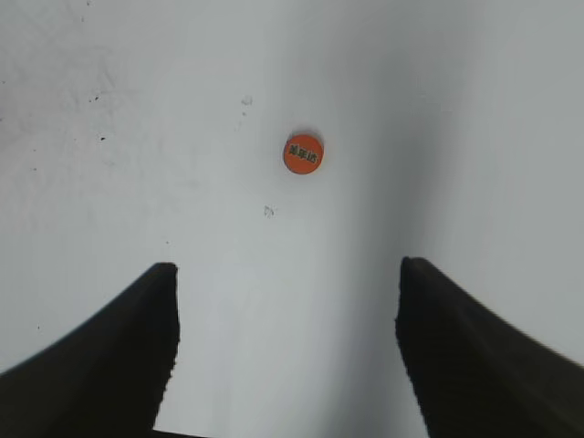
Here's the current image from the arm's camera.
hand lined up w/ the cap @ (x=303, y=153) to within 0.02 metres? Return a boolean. False
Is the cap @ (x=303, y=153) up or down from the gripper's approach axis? You'd move down.
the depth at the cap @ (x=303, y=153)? It's roughly 0.326 metres from the lens.
